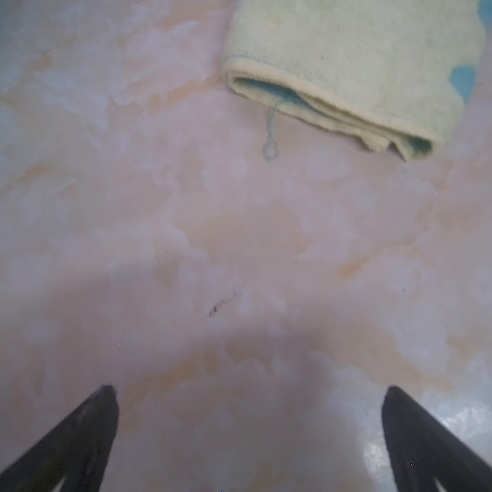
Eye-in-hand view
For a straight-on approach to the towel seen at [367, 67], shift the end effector 6.4 cm right and 10.1 cm up.
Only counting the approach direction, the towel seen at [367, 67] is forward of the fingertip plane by 10.4 cm.
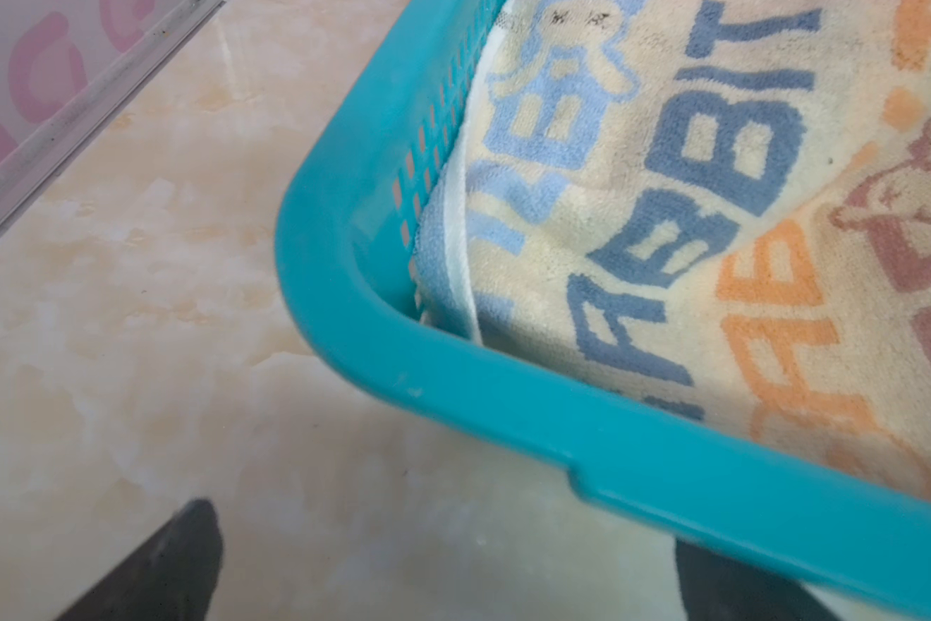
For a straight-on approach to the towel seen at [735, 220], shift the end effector 10.5 cm right and 2.3 cm up.
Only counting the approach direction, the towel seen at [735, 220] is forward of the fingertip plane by 9.3 cm.
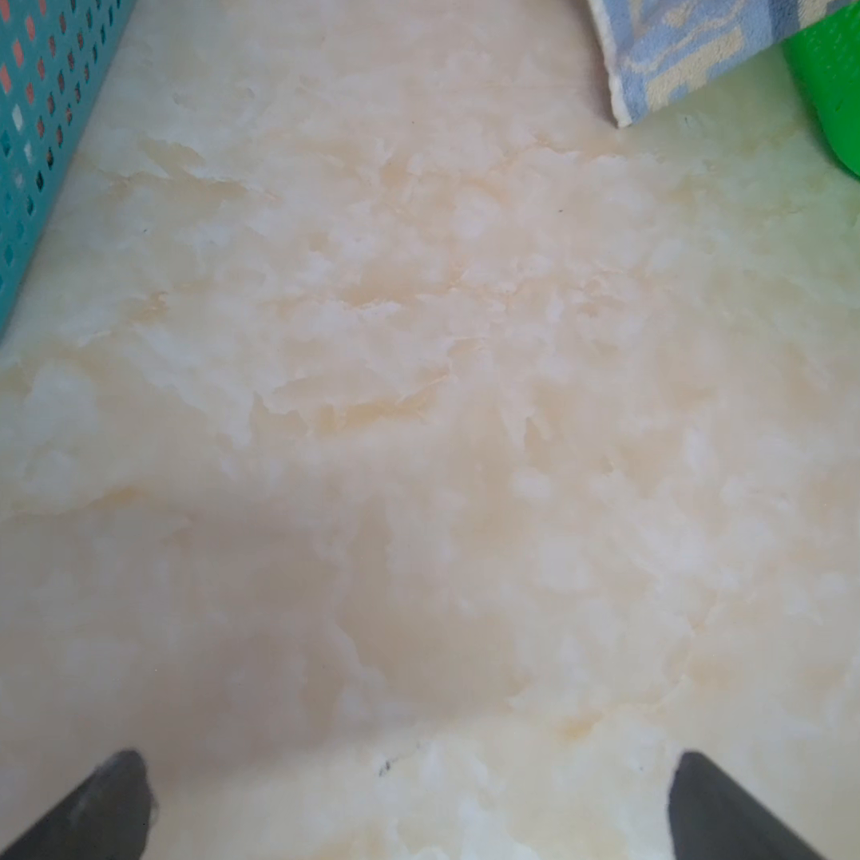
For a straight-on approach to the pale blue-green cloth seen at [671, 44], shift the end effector 13.5 cm right and 14.7 cm up.
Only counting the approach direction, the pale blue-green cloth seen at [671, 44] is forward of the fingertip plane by 26.1 cm.
